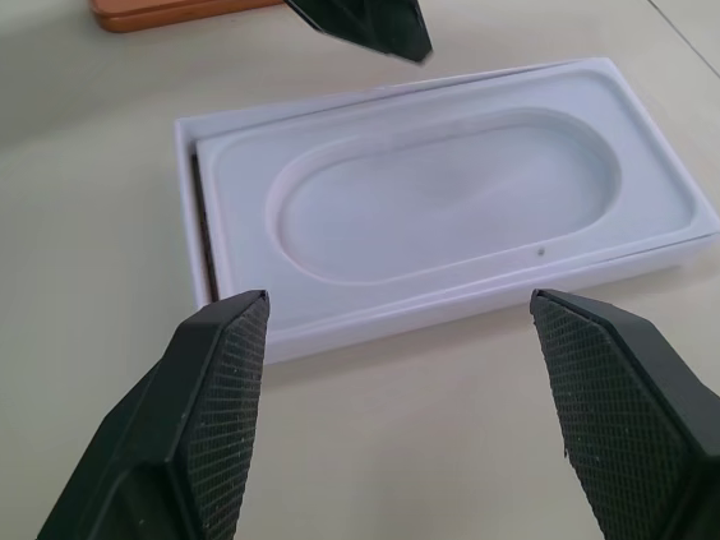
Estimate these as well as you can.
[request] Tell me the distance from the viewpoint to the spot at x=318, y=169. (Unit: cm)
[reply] Roughly 19.4 cm.
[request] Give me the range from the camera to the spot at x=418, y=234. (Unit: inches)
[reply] Depth: 7.3 in.
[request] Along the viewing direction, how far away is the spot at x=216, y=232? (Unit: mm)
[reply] Around 169 mm.
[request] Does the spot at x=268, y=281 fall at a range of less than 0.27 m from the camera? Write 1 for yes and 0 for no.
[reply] 1
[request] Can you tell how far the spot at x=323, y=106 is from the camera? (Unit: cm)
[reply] Depth: 19.7 cm.
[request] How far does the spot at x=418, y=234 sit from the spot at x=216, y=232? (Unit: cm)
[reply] About 7.2 cm, straight-line.
